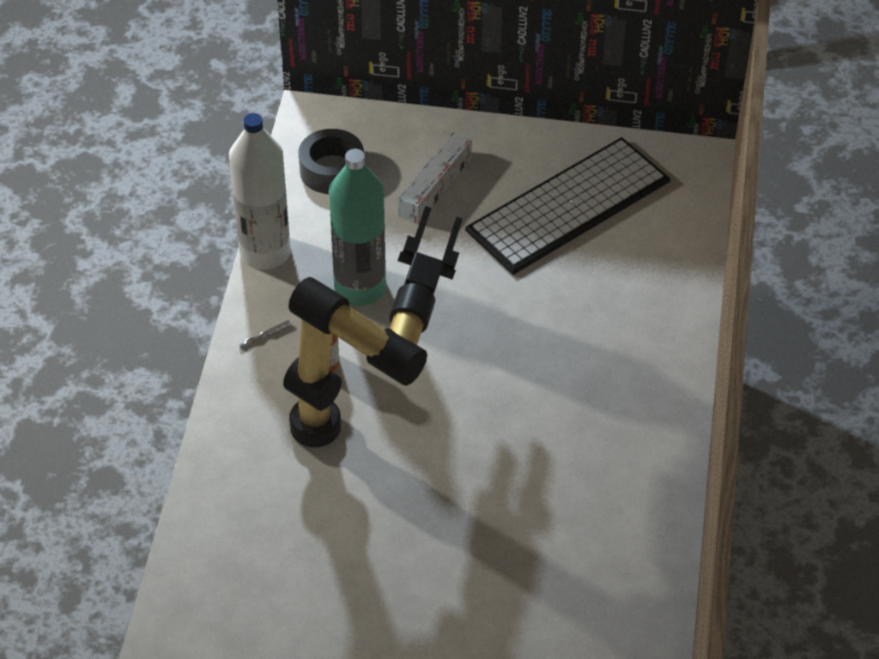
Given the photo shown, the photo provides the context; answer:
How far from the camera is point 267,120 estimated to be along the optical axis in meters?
4.678

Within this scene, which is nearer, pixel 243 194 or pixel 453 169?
pixel 243 194

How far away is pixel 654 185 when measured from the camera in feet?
11.617

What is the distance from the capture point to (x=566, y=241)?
346.4 centimetres

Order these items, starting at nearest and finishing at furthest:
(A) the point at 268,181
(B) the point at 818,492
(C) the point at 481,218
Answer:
(A) the point at 268,181 < (C) the point at 481,218 < (B) the point at 818,492

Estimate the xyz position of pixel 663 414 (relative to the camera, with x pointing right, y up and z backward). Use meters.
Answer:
(0.359, -0.135, -3.237)

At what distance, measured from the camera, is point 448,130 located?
11.961ft

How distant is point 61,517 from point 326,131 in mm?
982

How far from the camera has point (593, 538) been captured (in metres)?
3.083

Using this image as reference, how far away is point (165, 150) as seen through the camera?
461.4 centimetres

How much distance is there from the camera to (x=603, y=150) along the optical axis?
11.797 feet

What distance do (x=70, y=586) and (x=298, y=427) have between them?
90.9cm

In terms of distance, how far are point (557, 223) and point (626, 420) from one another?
424 millimetres

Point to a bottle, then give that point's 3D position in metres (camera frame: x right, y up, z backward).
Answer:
[358, 232], at (-0.130, 0.156, -3.240)

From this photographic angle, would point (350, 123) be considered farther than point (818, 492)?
No

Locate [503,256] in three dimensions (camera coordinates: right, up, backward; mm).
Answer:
(109, 123, -3432)

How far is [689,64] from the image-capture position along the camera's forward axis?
11.691 ft

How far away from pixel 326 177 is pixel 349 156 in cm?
34.8
